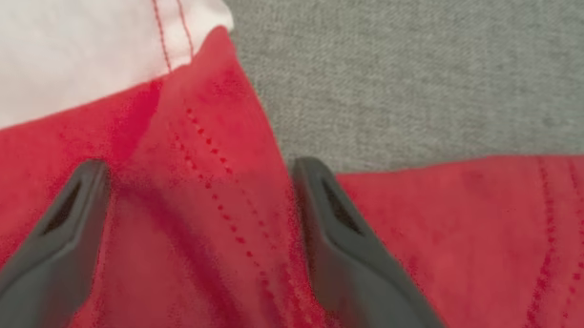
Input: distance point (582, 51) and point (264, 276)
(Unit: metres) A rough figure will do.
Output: 0.11 m or so.
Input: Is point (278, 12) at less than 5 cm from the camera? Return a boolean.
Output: False
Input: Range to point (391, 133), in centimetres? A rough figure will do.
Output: Depth: 12 cm.
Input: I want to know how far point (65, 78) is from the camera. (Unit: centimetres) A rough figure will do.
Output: 10 cm from the camera.
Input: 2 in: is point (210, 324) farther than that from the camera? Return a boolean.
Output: True
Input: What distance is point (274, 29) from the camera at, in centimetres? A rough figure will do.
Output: 12 cm from the camera.
